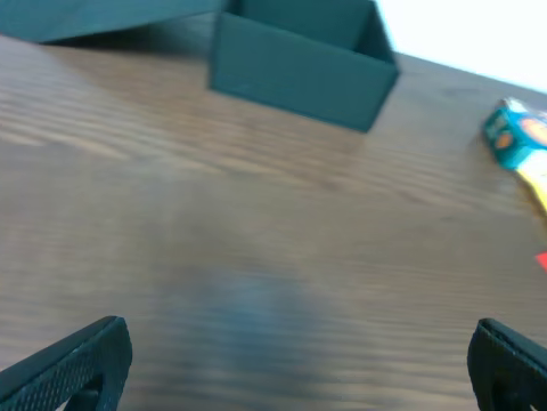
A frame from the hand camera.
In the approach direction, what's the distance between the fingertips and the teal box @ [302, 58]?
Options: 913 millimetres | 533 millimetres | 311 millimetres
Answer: 311 millimetres
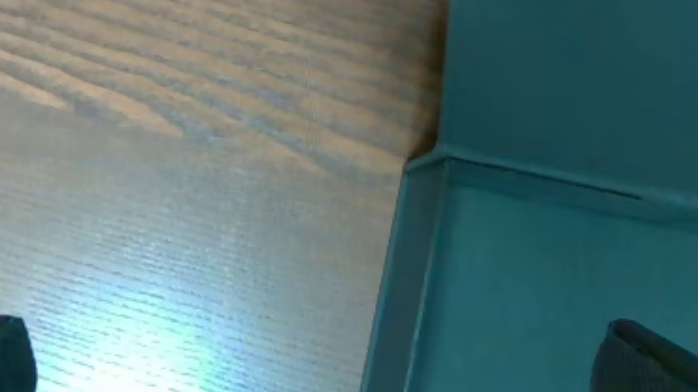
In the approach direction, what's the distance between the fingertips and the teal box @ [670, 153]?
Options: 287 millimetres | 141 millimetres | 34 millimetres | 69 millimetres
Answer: 141 millimetres
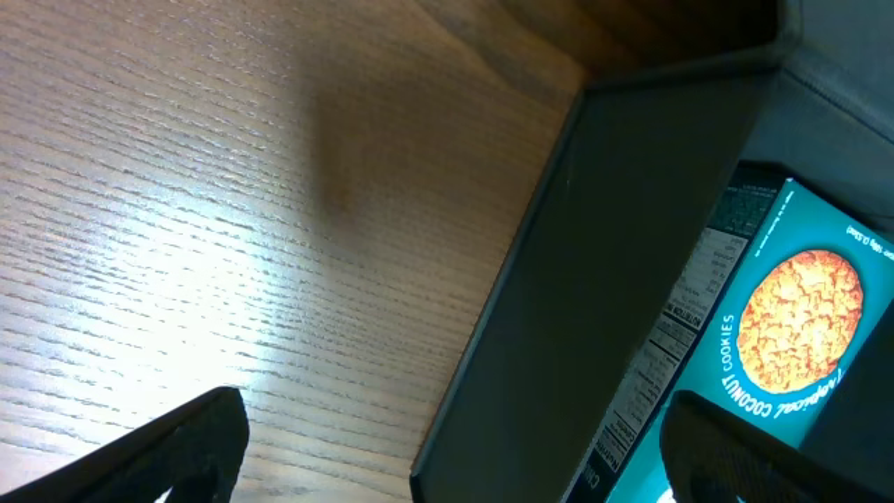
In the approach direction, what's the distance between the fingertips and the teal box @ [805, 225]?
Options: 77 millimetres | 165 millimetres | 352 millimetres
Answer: 77 millimetres
